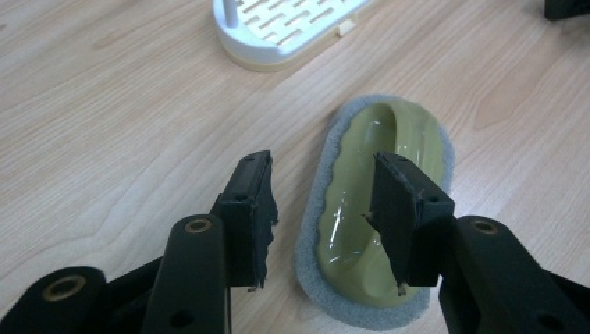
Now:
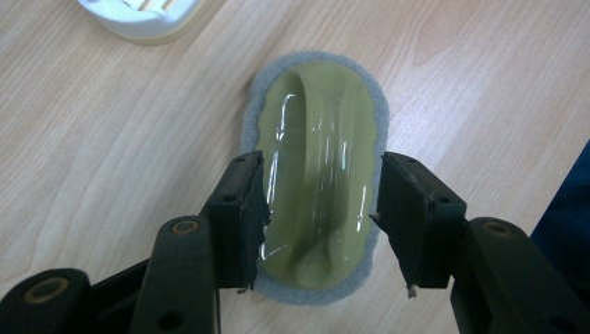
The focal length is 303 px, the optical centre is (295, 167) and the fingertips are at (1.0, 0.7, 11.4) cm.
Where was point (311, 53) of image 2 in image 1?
[392, 97]
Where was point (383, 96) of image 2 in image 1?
[450, 143]
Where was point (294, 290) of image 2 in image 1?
[350, 305]
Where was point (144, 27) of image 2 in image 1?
[261, 53]
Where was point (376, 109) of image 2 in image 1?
[444, 152]
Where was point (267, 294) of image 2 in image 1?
[322, 304]
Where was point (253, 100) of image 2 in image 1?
[338, 123]
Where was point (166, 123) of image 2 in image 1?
[253, 132]
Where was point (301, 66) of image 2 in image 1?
[387, 101]
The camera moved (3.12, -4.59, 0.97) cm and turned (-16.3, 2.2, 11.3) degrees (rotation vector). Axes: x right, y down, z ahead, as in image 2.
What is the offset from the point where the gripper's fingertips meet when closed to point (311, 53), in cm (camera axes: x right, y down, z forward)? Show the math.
Match in image 1: (392, 97)
Lens distortion: small
Corrected for the turn = (392, 97) rotated by (16.3, -2.2, -11.3) degrees = (364, -21)
Shift in y = -21 - 53 = -74 px
Pixels from centre = -21 - 167 = -188 px
Depth = (focal length × move down - pixels from centre × move ahead) / shift = (303 × (-4.59) - (-188) × 0.97) / (-74) = (-1390.77 - (-182.36)) / (-74) = -1208.41 / (-74) = 16.3 cm
Right of the camera = (x - centre x) × depth / focal length = (311 - 295) × 16.3 / 303 = 0.9 cm
Down from the camera = (y - centre y) × depth / focal length = (53 - 167) × 16.3 / 303 = -6.1 cm
From the fingertips = (right, down, depth) - fingertips = (0.9, -6.1, 16.3) - (1.0, 0.7, 11.4) = (-0.1, -6.8, 4.9) cm
Between the fingers? no
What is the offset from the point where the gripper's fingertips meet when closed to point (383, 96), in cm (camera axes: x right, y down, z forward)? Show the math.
Match in image 1: (450, 143)
Lens distortion: small
Corrected for the turn = (450, 143) rotated by (16.3, -2.2, -11.3) degrees = (430, 22)
Shift in y = 22 - 96 = -74 px
Pixels from centre = 22 - 167 = -145 px
Depth = (focal length × move down - pixels from centre × move ahead) / shift = (303 × (-4.59) - (-145) × 0.97) / (-74) = (-1390.77 - (-140.65)) / (-74) = -1250.12 / (-74) = 16.9 cm
Right of the camera = (x - centre x) × depth / focal length = (383 - 295) × 16.9 / 303 = 4.9 cm
Down from the camera = (y - centre y) × depth / focal length = (96 - 167) × 16.9 / 303 = -4.0 cm
From the fingertips = (right, down, depth) - fingertips = (4.9, -4.0, 16.9) - (1.0, 0.7, 11.4) = (3.9, -4.7, 5.5) cm
Between the fingers? no
